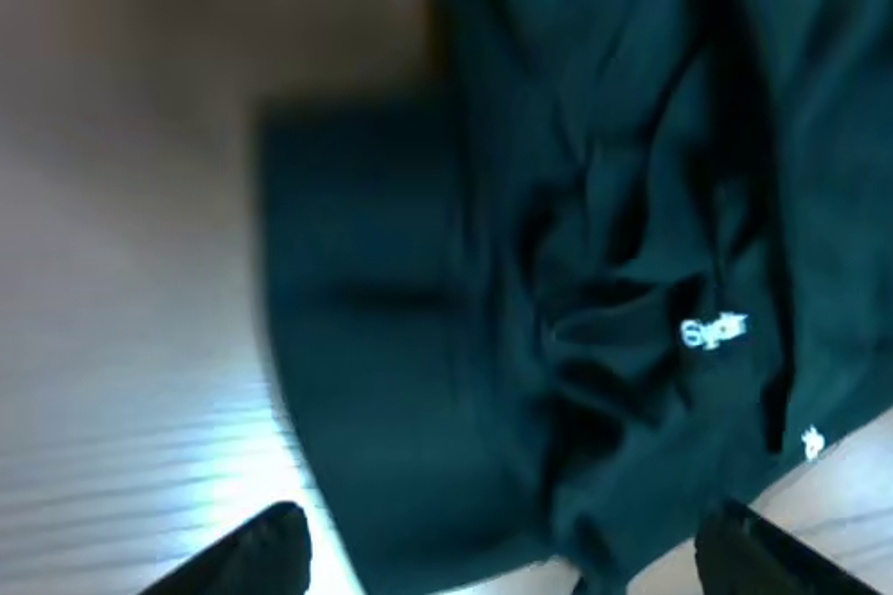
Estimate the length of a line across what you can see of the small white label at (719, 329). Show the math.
True span ≈ 2.5 cm
Endpoints: (680, 338), (746, 324)
Span in pixels = √((746 − 680)² + (338 − 324)²) = 67 px
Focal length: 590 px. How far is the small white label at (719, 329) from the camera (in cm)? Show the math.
Depth = focal length × true span / span in pixels = 590 × 2.5 / 67 = 22.0 cm
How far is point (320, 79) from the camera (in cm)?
18.5
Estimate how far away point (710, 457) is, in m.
0.256
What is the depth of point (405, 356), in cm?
19.8
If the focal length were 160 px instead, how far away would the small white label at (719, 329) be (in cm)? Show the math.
Depth = focal length × true span / span in pixels = 160 × 2.5 / 67 = 6.0 cm
